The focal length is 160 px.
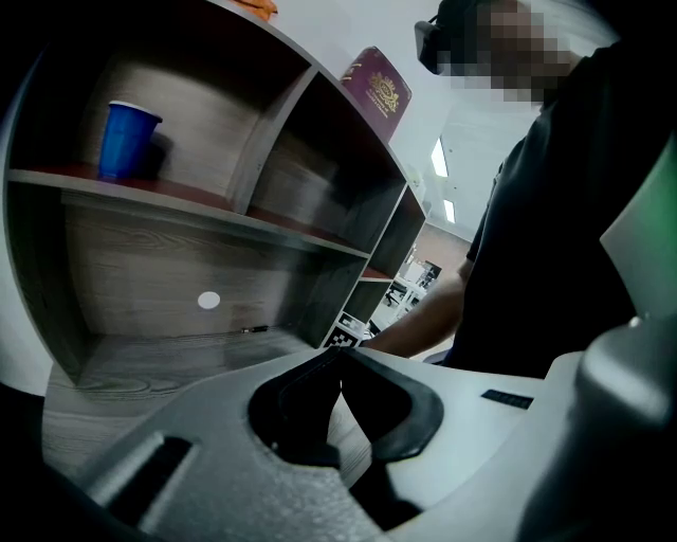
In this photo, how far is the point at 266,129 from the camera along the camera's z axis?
0.472ft

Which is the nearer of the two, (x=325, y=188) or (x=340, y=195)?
(x=325, y=188)

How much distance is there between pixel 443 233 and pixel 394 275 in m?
5.128

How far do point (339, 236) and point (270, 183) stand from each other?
24.0 cm

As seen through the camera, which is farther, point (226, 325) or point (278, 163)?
point (226, 325)

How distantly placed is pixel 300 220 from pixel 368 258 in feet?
0.632

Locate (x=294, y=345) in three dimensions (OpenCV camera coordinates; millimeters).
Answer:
(-137, 236, 452)

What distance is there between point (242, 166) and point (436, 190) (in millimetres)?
4357

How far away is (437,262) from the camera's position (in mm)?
4597

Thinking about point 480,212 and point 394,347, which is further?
point 480,212

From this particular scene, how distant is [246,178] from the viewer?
153 mm

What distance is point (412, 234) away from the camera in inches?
22.67

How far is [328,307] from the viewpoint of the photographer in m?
0.474

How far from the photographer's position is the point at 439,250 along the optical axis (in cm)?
457.2

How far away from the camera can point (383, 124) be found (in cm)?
27.2

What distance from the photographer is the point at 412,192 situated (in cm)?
39.0

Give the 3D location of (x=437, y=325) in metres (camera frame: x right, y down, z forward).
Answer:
(0.179, 0.104, 0.256)
